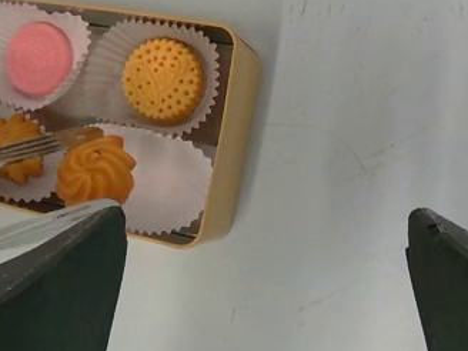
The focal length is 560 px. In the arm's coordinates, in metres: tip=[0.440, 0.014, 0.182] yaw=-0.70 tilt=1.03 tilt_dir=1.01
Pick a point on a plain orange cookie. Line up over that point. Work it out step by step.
Plain orange cookie: at (13, 130)
Going straight down, the gripper lands at: (334, 221)
Offset right in the image ≈ -0.195 m
Offset up in the image ≈ 0.057 m
Image right, in the arm's axes = (cos(yaw), sin(yaw)) = (cos(-0.70), sin(-0.70)) = (0.765, -0.644)
Image up, in the arm's axes = (-sin(yaw), cos(yaw)) = (0.644, 0.765)
Move = offset right × image right + offset up × image up = -0.195 × (0.765, -0.644) + 0.057 × (0.644, 0.765) = (-0.112, 0.169) m
Goal = tip + move = (0.440, 0.014) + (-0.112, 0.169) = (0.328, 0.183) m
Length of the move = √((-0.112)² + 0.169²) = 0.203 m
Lined up to begin with (within 0.02 m)? 0.203 ≥ 0.02, so no
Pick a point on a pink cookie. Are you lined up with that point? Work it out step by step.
Pink cookie: at (39, 53)
Going straight down, the gripper lands at: (334, 221)
Offset right in the image ≈ -0.176 m
Offset up in the image ≈ 0.104 m
Image right, in the arm's axes = (cos(yaw), sin(yaw)) = (cos(-0.70), sin(-0.70)) = (0.765, -0.644)
Image up, in the arm's axes = (-sin(yaw), cos(yaw)) = (0.644, 0.765)
Move = offset right × image right + offset up × image up = -0.176 × (0.765, -0.644) + 0.104 × (0.644, 0.765) = (-0.068, 0.193) m
Goal = tip + move = (0.440, 0.014) + (-0.068, 0.193) = (0.372, 0.207) m
Length of the move = √((-0.068)² + 0.193²) = 0.205 m
Lined up (within 0.02 m)? 0.205 ≥ 0.02, so no
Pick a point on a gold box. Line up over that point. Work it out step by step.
Gold box: at (223, 134)
Going straight down, the gripper lands at: (334, 221)
Offset right in the image ≈ -0.049 m
Offset up in the image ≈ 0.043 m
Image right, in the arm's axes = (cos(yaw), sin(yaw)) = (cos(-0.70), sin(-0.70)) = (0.765, -0.644)
Image up, in the arm's axes = (-sin(yaw), cos(yaw)) = (0.644, 0.765)
Move = offset right × image right + offset up × image up = -0.049 × (0.765, -0.644) + 0.043 × (0.644, 0.765) = (-0.010, 0.064) m
Goal = tip + move = (0.440, 0.014) + (-0.010, 0.064) = (0.430, 0.078) m
Length of the move = √((-0.010)² + 0.064²) = 0.065 m
Lined up to begin with (within 0.02 m)? 0.065 ≥ 0.02, so no
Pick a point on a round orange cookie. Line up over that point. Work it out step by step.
Round orange cookie: at (163, 73)
Going straight down, the gripper lands at: (334, 221)
Offset right in the image ≈ -0.094 m
Offset up in the image ≈ 0.085 m
Image right, in the arm's axes = (cos(yaw), sin(yaw)) = (cos(-0.70), sin(-0.70)) = (0.765, -0.644)
Image up, in the arm's axes = (-sin(yaw), cos(yaw)) = (0.644, 0.765)
Move = offset right × image right + offset up × image up = -0.094 × (0.765, -0.644) + 0.085 × (0.644, 0.765) = (-0.017, 0.126) m
Goal = tip + move = (0.440, 0.014) + (-0.017, 0.126) = (0.423, 0.140) m
Length of the move = √((-0.017)² + 0.126²) = 0.127 m
Lined up to begin with (within 0.02 m)? 0.127 ≥ 0.02, so no
